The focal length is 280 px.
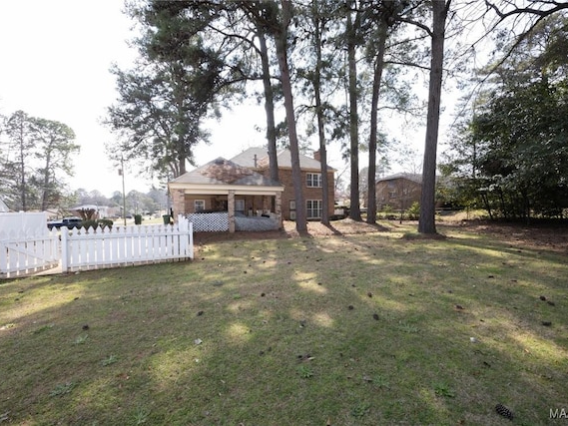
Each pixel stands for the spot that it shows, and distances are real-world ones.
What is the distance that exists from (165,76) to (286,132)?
10.8 meters

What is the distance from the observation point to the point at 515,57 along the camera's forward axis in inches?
419

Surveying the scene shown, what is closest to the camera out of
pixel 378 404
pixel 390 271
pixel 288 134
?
pixel 378 404

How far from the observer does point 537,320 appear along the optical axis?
3.46m

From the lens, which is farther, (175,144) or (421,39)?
(175,144)

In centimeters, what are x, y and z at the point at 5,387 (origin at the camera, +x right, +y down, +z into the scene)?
(-245, 154, 255)

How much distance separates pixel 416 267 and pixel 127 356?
5.82 meters

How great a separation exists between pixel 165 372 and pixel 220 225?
1243 centimetres

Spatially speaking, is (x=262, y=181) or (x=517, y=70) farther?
(x=262, y=181)

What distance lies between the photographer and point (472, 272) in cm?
581

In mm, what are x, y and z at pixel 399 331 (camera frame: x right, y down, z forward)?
(1394, 1426, 3284)

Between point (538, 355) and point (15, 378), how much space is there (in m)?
5.04

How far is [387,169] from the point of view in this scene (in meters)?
22.4

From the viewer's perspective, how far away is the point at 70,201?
42.7 m

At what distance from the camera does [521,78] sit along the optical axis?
10.8 metres

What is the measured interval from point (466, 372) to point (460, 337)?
2.36ft

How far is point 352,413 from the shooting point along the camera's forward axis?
206cm

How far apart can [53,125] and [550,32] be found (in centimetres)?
4963

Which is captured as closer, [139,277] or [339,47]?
[139,277]

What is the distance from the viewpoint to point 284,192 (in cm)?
2456

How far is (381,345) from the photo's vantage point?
2.98 metres

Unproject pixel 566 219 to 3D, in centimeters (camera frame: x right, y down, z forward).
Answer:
(1661, 41, 1569)

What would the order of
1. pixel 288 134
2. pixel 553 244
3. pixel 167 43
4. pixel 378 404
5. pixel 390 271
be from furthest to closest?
pixel 288 134, pixel 167 43, pixel 553 244, pixel 390 271, pixel 378 404
